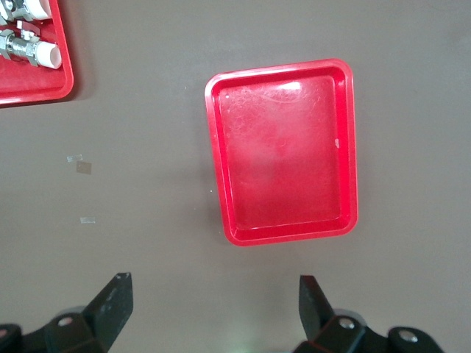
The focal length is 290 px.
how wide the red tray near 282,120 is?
26.1 cm
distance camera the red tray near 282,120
54.2 cm
